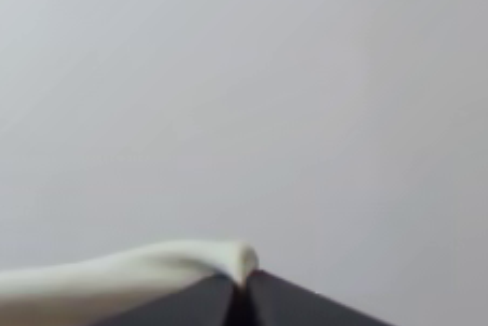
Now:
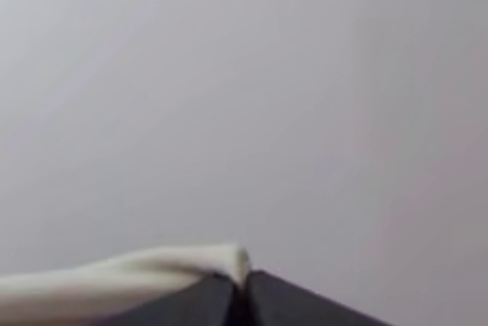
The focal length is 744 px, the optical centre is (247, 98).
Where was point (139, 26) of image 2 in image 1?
[112, 13]
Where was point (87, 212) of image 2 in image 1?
[47, 257]
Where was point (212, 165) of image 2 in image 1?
[210, 193]
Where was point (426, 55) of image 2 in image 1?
out of view
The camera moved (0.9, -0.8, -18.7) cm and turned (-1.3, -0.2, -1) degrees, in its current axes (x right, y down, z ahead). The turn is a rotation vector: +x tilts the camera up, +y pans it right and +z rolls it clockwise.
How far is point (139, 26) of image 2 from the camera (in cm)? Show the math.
Match in image 1: (112, 13)
Lens distortion: small
Corrected for the turn = (112, 13) rotated by (1.3, 0.2, 1) degrees = (116, -6)
Disparity in y = -6 - 26 = -32 px
Pixels from centre = -6 - 98 = -104 px
Depth = (focal length * move down - pixels from centre * move ahead) / disparity = (744 * (-0.8) - (-104) * (-18.7)) / (-32) = (-595.2 - 1944.8) / (-32) = -2540 / (-32) = 79.4 cm
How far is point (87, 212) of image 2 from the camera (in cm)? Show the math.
Match in image 1: (47, 257)
Lens distortion: too large to triangulate
Depth by eye: about 74.9 cm
